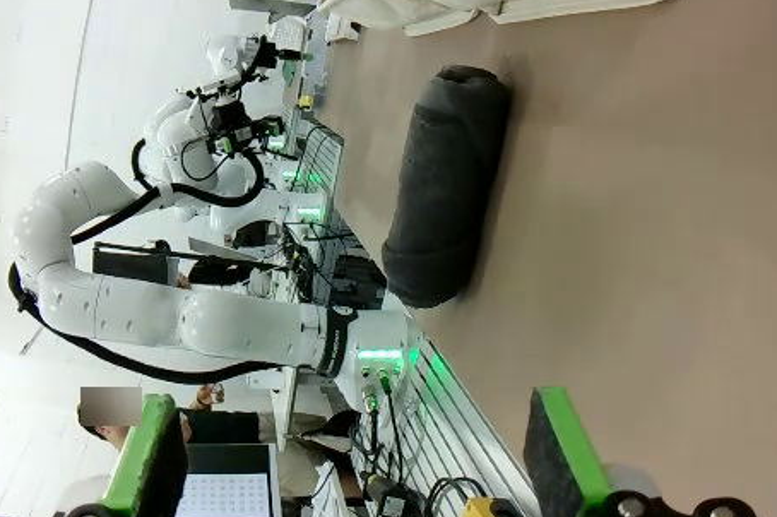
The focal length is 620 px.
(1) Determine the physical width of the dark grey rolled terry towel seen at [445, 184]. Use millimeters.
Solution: 81
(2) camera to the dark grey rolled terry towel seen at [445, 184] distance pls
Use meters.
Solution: 0.506
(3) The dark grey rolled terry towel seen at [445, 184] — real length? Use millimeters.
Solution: 214
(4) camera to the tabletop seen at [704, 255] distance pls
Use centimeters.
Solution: 27.7
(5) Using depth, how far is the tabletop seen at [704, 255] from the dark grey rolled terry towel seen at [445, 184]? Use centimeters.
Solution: 25.7
